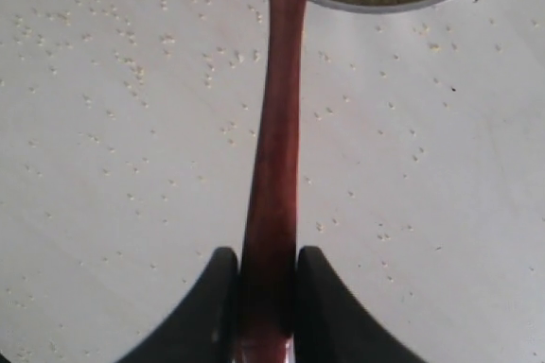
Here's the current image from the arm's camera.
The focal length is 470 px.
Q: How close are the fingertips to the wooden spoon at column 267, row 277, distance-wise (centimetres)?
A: 1.5 centimetres
